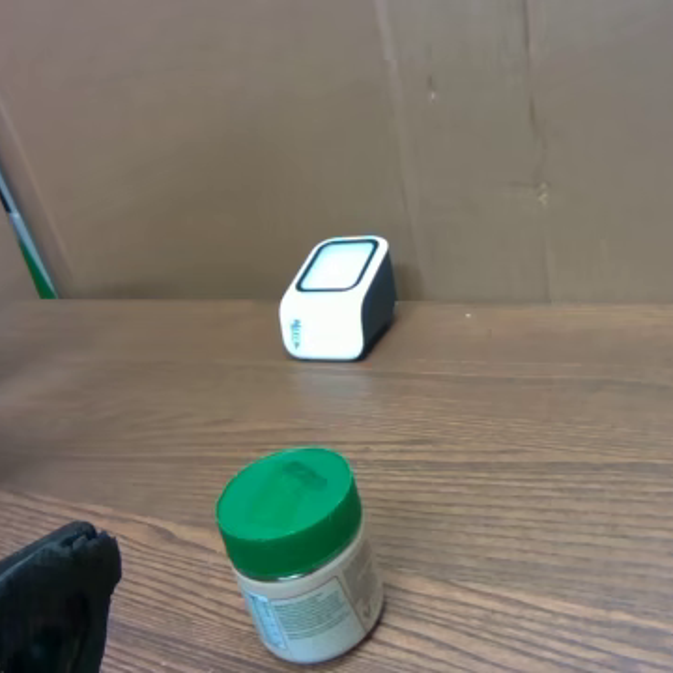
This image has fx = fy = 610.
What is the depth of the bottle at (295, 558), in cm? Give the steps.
Actual size ≈ 6.1 cm
Opposite edges: (235, 578), (365, 535)
Apparent size = √((365 − 235)² + (578 − 535)²) = 137 px
Distance = focal length × actual size / apparent size = 610 × 6.1 / 137 = 27.2 cm
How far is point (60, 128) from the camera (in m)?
0.825
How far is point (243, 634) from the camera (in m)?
0.316
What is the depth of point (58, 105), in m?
0.805
